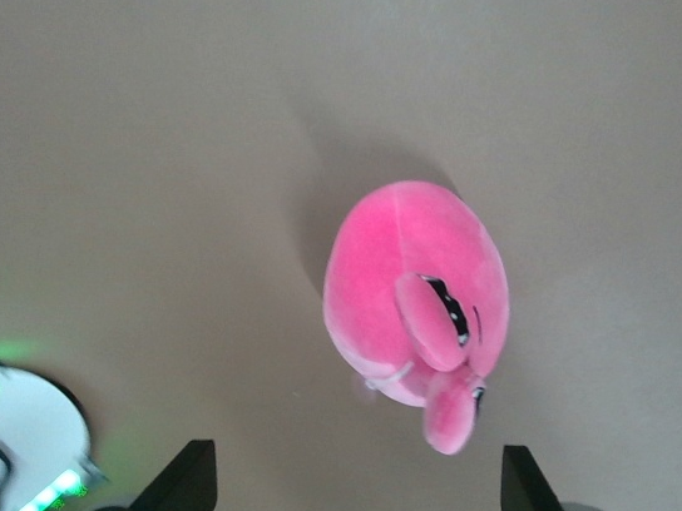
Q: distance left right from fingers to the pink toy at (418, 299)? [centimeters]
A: 2.6 cm right.
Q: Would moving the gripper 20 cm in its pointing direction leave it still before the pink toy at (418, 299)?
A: No.
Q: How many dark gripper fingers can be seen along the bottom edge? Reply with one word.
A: Two
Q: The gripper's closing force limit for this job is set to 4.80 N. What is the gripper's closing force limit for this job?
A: The closing force limit is 4.80 N.
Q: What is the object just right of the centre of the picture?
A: A pink plush toy
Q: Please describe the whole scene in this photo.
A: A pink plush toy with floppy, rounded parts and a strip of black with white spots rests against a plain greyish-beige surface, casting a soft shadow. At the lower left is part of a round white device with a glowing green light. Two dark gripper fingers show at the bottom edge.
